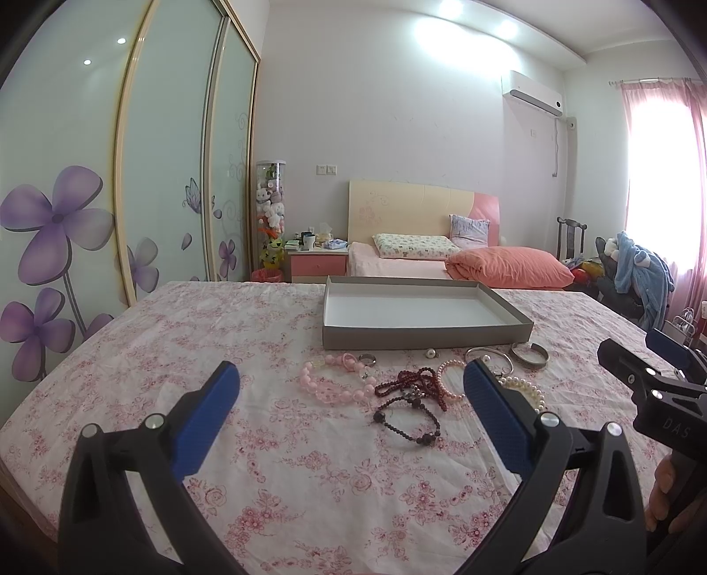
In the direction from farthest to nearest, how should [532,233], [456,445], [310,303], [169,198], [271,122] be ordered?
[532,233]
[271,122]
[169,198]
[310,303]
[456,445]

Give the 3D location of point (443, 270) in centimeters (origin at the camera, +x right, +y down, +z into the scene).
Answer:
(62.5, -12.5, 178.5)

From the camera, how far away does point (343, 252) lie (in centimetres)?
211.9

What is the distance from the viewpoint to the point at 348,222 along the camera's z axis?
2.331 metres

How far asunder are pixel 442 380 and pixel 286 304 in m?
0.303

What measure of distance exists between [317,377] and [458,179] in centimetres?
257.0

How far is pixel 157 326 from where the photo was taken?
14.21 inches

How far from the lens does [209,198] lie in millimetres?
1409

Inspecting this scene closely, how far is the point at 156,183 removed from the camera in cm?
91.3

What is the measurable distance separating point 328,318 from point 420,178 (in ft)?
7.409

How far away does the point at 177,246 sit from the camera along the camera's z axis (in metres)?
1.169

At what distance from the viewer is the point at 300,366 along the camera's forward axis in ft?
1.031

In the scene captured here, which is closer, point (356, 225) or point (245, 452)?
point (245, 452)

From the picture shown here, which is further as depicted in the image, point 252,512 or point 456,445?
point 456,445

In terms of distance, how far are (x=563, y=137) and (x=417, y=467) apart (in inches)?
148.47

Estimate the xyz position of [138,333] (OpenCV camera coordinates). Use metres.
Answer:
(-0.348, 0.072, 0.336)

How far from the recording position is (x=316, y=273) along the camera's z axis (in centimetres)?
216.3
